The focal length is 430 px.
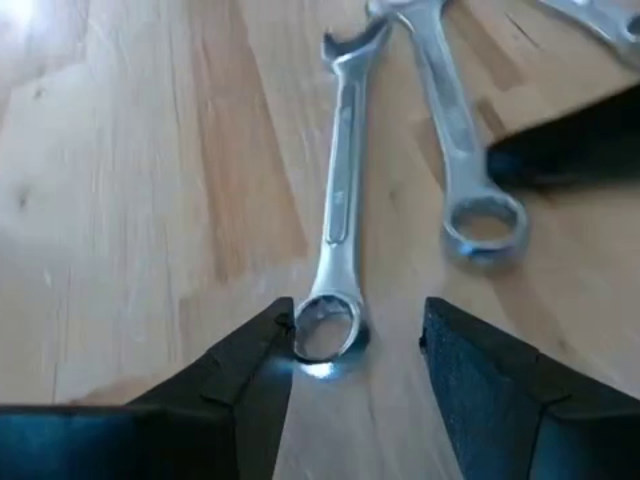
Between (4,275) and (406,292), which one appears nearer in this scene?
(406,292)

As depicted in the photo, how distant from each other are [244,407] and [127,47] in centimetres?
21.9

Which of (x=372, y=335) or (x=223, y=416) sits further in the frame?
(x=372, y=335)

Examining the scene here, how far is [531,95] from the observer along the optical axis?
139 millimetres

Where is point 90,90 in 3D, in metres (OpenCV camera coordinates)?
(-0.111, -0.073, 0.210)

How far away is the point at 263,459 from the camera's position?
7.3cm

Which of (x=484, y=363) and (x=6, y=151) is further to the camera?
(x=6, y=151)

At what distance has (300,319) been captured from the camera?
0.387ft

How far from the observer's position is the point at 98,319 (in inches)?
5.50

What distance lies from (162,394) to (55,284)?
116mm

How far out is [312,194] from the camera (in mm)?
142

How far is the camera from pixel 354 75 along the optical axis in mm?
161

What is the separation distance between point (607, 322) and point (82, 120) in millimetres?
216

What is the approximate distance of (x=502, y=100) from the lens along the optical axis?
0.463ft

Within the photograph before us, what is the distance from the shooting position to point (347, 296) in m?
0.117

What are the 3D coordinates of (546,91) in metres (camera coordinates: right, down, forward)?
(0.073, -0.048, 0.139)

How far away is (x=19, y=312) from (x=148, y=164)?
0.228ft
